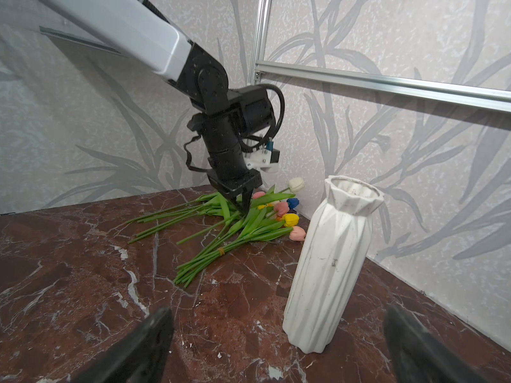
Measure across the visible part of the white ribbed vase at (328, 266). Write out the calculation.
Physical size ≈ 24.5 cm
Edges: (301, 350), (357, 179)
Size in pixels = √((357 - 301)² + (350 - 179)²) = 180 px
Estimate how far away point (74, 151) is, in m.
0.55
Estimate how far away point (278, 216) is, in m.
0.60
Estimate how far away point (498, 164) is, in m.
0.41
